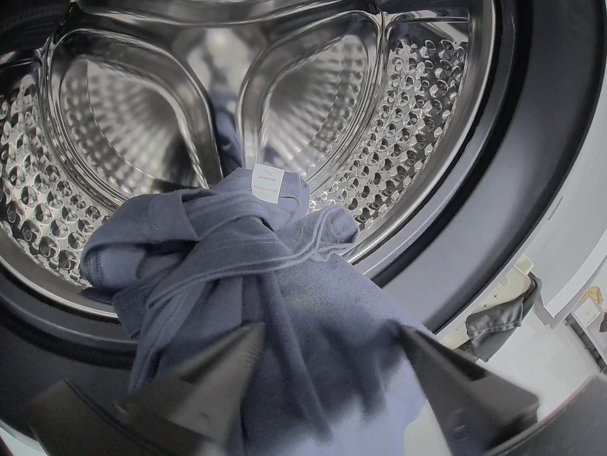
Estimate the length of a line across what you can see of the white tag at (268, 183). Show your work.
True size ≈ 2.7 cm
Opposite edges: (251, 180), (281, 186)
Size in pixels = √((281 - 251)² + (186 - 180)²) = 31 px
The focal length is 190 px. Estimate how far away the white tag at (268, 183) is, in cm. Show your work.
Depth = focal length · true size / size in pixels = 190 · 2.7 / 31 = 16.5 cm
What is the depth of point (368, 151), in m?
0.310
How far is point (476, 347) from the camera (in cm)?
38.8
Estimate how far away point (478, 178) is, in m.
0.099
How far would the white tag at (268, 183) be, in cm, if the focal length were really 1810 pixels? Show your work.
Depth = focal length · true size / size in pixels = 1810 · 2.7 / 31 = 157.6 cm
